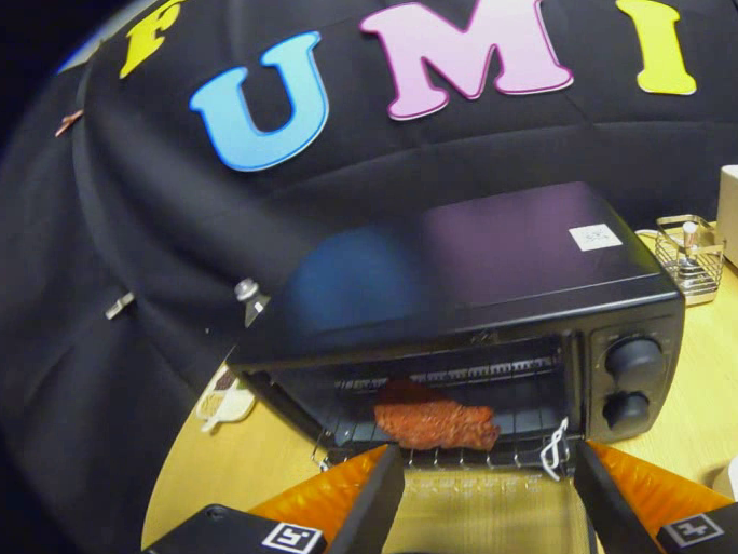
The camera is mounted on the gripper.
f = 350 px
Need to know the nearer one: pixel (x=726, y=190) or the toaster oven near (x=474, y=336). the toaster oven near (x=474, y=336)
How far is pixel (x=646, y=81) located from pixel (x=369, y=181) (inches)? 25 inches
